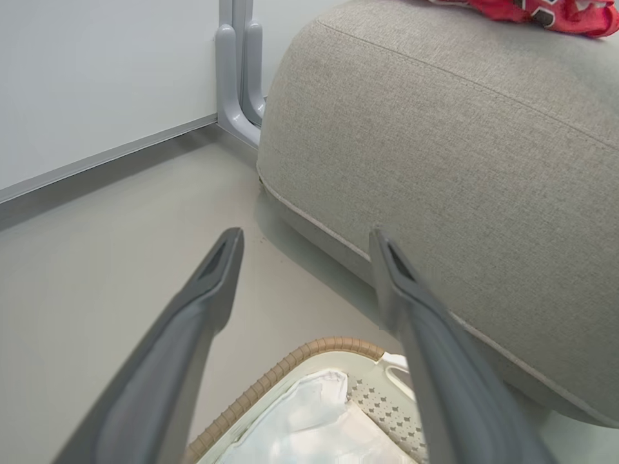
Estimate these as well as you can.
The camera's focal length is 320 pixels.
The image puts the grey post at column 235, row 73 at a depth of 21.6 inches.
The z-distance from the camera to the point at column 367, row 287 is 18.3 inches.
In this photo, of the point at column 376, row 350 and the point at column 446, row 249, the more distant one is the point at column 446, row 249.
